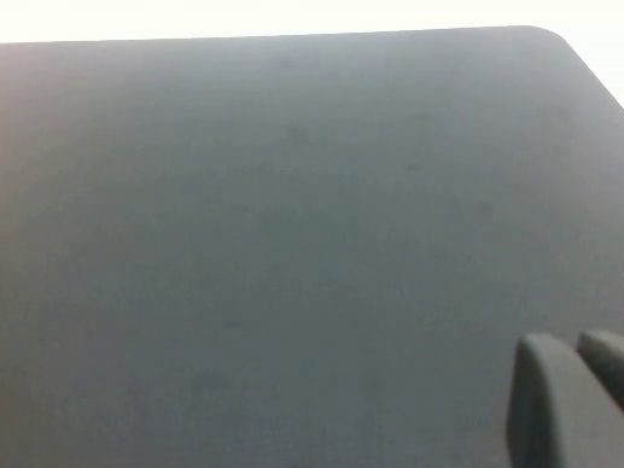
### How far away from the viewer does point (56, 177) sit?
(A) 45.9 cm
(B) 21.6 cm
(A)

### i need the depth for point (105, 300)
(A) 67.4 cm
(B) 38.1 cm
(B)

### Is point (554, 317) nearer to the camera than point (425, 466), or the other way round?
(A) point (425, 466)
(B) point (554, 317)
(A)

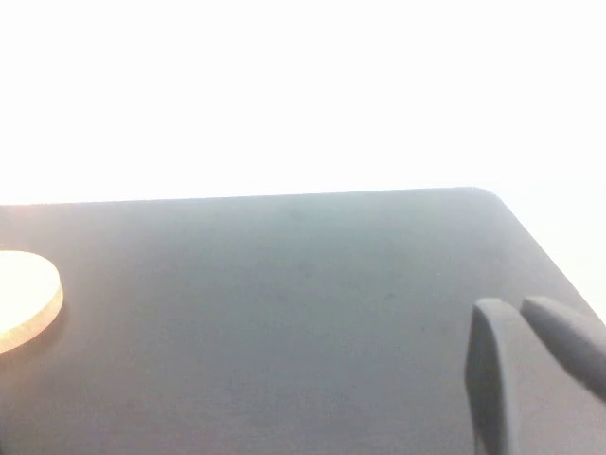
### How far away from the viewer does point (319, 192) sit?
(A) 70.9 cm
(B) 148.8 cm
(A)

### i need the depth for point (430, 427)
(A) 24.7 cm
(B) 40.1 cm
(B)

### Is point (388, 395) nearer to the camera than point (208, 285), or the other way round?
(A) point (388, 395)
(B) point (208, 285)
(A)

